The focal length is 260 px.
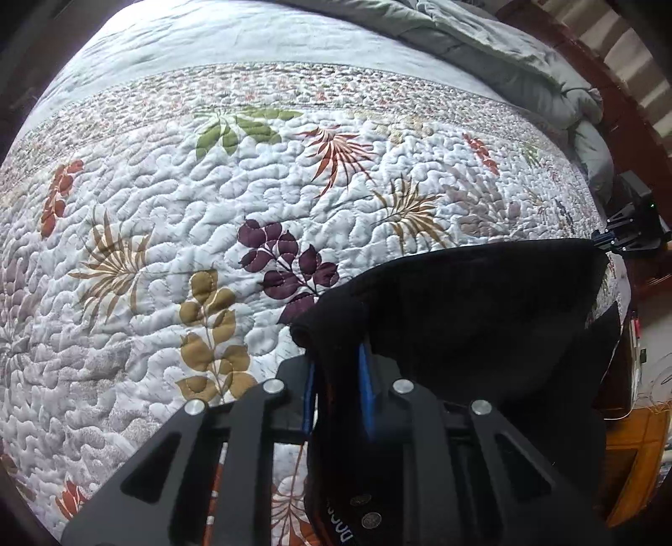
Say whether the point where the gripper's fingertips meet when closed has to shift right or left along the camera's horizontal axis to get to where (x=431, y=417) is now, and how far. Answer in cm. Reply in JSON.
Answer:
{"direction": "right", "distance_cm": 2.7}

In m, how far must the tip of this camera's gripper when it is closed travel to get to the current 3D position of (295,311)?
0.063

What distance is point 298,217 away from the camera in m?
0.212

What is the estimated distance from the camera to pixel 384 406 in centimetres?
7.2

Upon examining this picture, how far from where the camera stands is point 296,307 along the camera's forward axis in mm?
186

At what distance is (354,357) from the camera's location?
0.111 meters

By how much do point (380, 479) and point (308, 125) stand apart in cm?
32.3

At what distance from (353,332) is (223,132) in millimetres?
241

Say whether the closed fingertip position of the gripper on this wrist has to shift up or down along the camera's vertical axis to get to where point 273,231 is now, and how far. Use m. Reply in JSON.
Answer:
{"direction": "up", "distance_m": 0.070}

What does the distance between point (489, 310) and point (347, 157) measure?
205 mm

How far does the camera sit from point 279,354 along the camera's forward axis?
0.170 meters

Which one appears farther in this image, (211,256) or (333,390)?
(211,256)

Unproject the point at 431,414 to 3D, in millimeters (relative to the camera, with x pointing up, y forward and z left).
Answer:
(-41, 64, -28)

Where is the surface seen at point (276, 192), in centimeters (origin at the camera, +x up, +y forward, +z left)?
(7.2, 21.4, 5.4)

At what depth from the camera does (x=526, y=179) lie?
1.246 feet

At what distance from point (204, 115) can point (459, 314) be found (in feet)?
1.041

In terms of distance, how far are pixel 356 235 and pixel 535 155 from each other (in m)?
0.585

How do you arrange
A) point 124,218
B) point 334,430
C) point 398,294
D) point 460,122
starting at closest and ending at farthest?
point 334,430 < point 398,294 < point 124,218 < point 460,122

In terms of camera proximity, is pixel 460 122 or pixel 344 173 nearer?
pixel 344 173

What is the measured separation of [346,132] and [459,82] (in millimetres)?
489

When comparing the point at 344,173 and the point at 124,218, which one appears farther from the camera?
the point at 344,173

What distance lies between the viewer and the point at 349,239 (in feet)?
0.726

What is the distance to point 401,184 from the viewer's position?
0.263 meters

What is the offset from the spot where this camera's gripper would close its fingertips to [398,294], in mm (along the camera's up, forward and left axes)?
(24, 8, -34)

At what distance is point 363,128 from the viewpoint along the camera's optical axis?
287 millimetres

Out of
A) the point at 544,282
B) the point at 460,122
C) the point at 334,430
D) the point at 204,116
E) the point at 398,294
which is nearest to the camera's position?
the point at 334,430

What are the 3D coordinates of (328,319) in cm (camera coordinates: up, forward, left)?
(-1.9, 11.1, 0.4)
